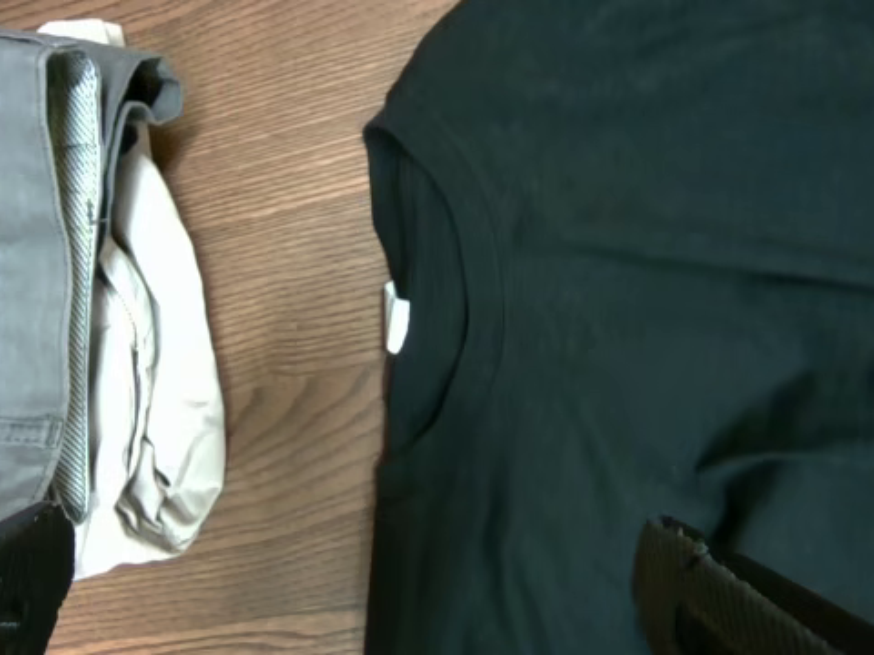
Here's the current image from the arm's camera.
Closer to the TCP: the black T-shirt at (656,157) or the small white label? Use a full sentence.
Given the black T-shirt and the small white label, the closer one to the gripper is the small white label.

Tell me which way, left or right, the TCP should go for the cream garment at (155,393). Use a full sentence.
Horizontally, the cream garment is offset from the gripper to the left.

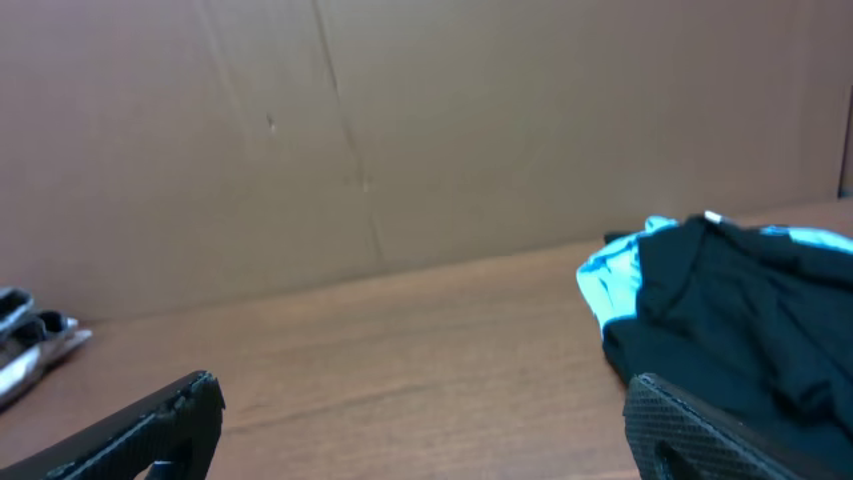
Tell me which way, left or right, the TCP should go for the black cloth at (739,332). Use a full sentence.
Horizontally, the black cloth at (739,332) is offset from the gripper to the right.

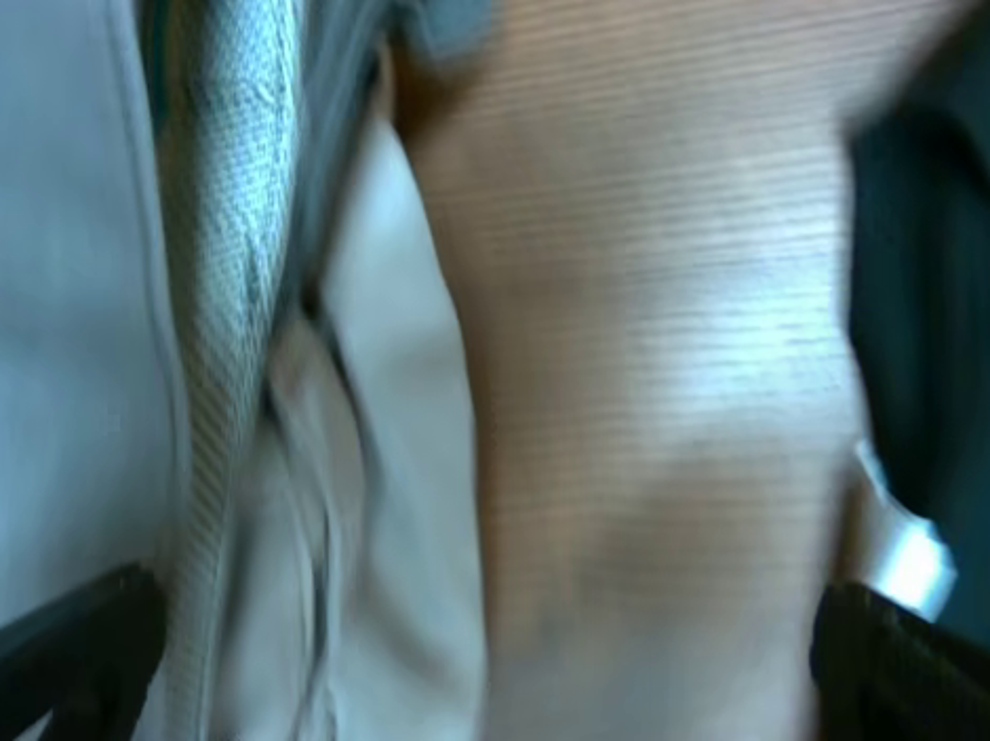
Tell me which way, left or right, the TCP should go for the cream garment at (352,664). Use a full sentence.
Horizontally, the cream garment at (352,664) is offset from the gripper to the left.

